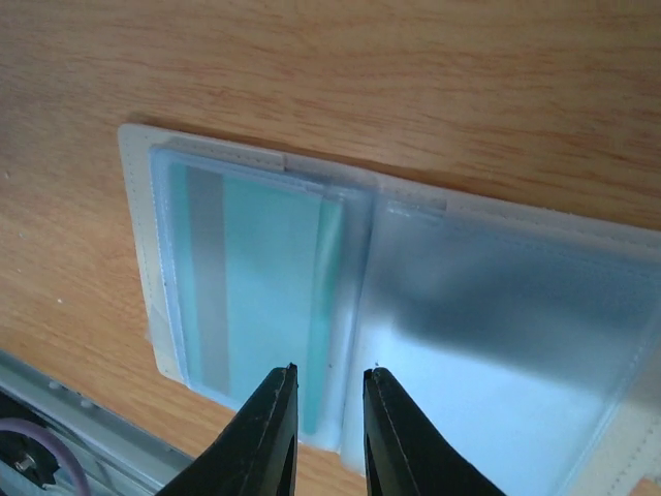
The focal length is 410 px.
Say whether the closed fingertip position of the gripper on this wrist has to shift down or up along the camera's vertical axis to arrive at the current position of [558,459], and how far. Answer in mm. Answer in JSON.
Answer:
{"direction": "down", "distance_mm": 21}

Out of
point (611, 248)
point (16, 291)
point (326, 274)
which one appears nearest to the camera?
point (611, 248)

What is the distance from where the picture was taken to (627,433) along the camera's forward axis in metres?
0.092

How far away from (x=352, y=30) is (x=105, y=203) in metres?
0.110

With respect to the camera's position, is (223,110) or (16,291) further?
(16,291)

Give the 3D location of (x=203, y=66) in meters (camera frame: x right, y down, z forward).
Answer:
(-0.033, -0.047, 0.107)

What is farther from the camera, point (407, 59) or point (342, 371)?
point (342, 371)

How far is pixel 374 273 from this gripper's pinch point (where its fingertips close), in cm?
3.0

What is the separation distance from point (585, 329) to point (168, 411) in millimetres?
177

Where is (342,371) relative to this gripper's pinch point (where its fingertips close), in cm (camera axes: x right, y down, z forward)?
(0.4, 0.4, 2.5)

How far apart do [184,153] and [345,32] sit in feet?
0.182

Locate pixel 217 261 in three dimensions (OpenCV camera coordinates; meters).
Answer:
(-0.033, 0.005, 0.124)

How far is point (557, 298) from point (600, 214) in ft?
0.064

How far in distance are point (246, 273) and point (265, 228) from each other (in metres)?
0.017

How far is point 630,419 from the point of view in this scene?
0.091 metres

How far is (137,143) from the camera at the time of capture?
0.408ft

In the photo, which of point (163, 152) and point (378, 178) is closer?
point (378, 178)

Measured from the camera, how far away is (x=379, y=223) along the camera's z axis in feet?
0.320

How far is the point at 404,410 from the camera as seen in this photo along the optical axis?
70 mm

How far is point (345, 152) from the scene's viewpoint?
0.329 ft

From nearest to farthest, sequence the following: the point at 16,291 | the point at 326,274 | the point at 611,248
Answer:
the point at 611,248 → the point at 326,274 → the point at 16,291

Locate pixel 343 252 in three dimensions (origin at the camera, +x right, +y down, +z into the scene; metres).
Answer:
(0.004, 0.002, 0.104)

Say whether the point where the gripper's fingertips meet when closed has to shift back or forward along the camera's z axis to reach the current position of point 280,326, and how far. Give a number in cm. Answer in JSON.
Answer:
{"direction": "forward", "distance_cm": 2.8}

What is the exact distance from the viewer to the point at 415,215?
0.307 feet

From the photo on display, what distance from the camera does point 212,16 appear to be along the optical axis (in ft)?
0.330

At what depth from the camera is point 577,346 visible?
0.294 feet
